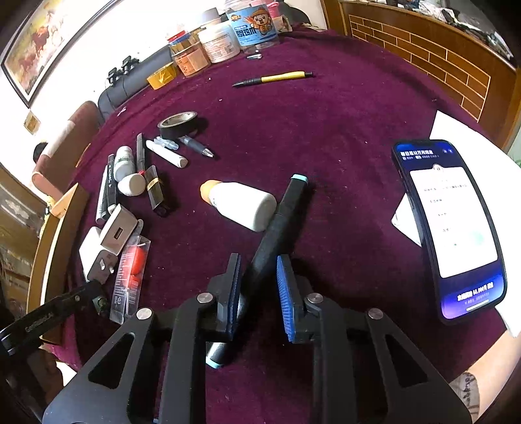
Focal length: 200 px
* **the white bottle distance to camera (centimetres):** 13.5
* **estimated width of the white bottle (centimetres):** 2.7
